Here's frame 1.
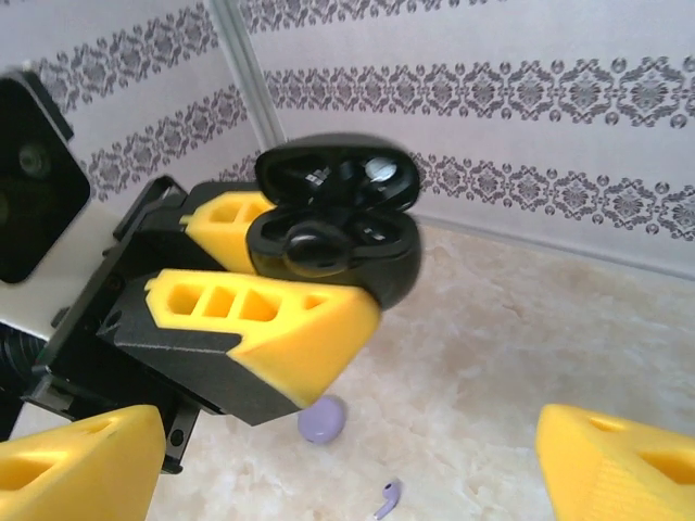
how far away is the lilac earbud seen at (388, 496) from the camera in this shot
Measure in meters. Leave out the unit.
0.379
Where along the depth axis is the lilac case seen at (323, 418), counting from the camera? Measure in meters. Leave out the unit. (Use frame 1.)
0.448
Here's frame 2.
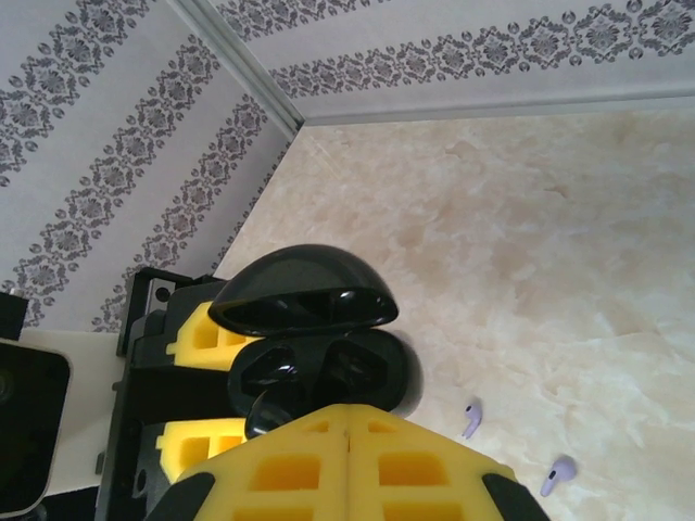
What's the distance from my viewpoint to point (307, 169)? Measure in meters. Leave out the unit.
0.750
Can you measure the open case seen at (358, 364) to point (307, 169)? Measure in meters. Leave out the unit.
0.681
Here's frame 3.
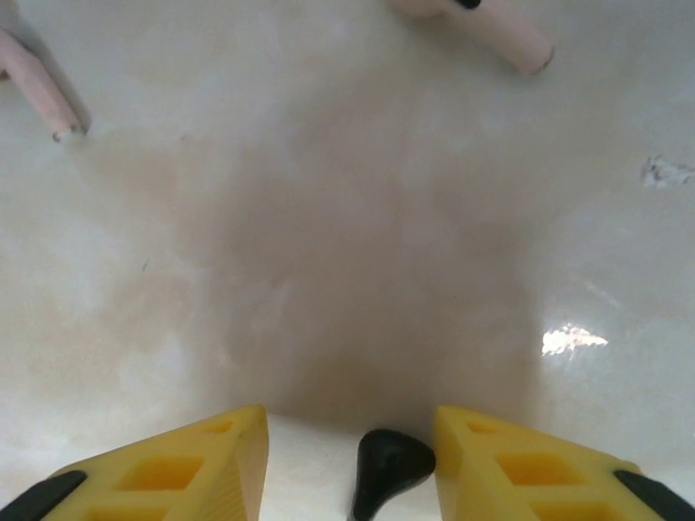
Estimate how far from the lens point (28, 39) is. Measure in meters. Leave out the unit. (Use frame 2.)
0.560
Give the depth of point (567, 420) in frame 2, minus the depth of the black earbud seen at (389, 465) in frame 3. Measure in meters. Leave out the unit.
0.270
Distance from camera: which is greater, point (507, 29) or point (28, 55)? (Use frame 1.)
point (28, 55)
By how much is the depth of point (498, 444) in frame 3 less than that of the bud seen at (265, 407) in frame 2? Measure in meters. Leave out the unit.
0.023
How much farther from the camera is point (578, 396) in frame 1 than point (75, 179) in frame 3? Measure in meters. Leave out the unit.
0.322
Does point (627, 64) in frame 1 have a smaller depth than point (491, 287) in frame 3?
No
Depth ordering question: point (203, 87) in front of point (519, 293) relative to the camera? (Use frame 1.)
No
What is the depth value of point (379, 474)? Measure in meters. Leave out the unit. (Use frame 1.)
0.405
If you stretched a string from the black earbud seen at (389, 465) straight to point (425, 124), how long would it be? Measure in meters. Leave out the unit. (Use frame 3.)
0.071
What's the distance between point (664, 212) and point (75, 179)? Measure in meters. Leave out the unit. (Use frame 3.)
0.120
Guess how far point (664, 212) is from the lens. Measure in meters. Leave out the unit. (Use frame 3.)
0.077
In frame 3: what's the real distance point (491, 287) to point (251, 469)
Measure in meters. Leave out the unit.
0.059
